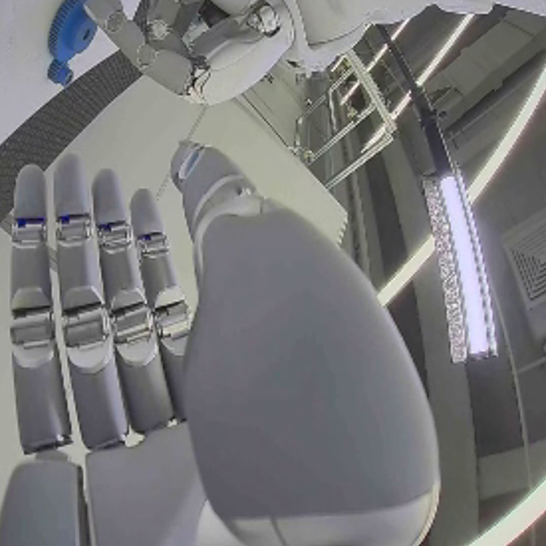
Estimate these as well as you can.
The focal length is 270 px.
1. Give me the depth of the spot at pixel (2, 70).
10.9cm
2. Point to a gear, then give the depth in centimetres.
(70, 26), 14.6cm
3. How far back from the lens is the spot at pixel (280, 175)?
121.8cm
